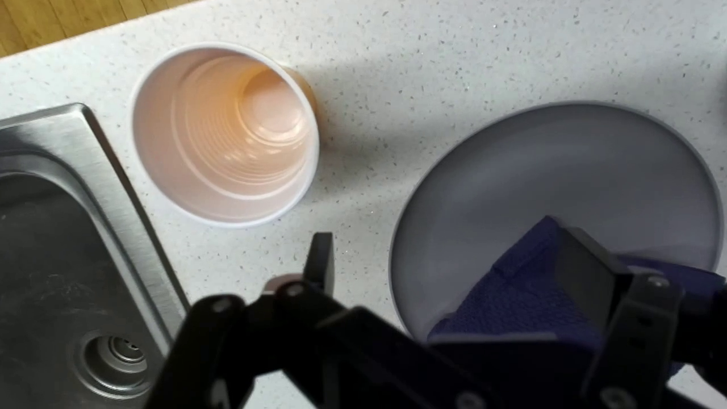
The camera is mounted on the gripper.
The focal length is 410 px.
The range from the camera to the cloth at (510, 296) is 34.5 cm.
From the viewpoint of this photo, the spot at pixel (385, 293) is 36.6 cm away.
The spot at pixel (450, 258) appears at a camera distance of 35.0 cm.
The camera sees the spot at pixel (606, 347) at a depth of 8.1 cm.
The spot at pixel (623, 233) is at a depth of 34.0 cm.
In camera coordinates, the spot at pixel (107, 377) has a depth of 59.0 cm.
Seen from the camera, the spot at pixel (430, 188) lies at a depth of 32.3 cm.
As the crow flies, the spot at pixel (379, 23) to the cloth at (510, 296) is 23.8 cm.
